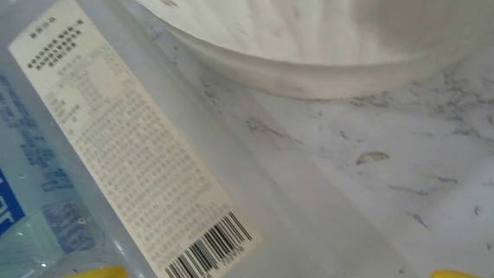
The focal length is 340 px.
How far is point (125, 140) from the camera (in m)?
0.116
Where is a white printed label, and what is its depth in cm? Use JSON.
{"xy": [189, 229], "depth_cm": 10.5}
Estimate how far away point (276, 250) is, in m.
0.104
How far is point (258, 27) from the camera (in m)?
0.103
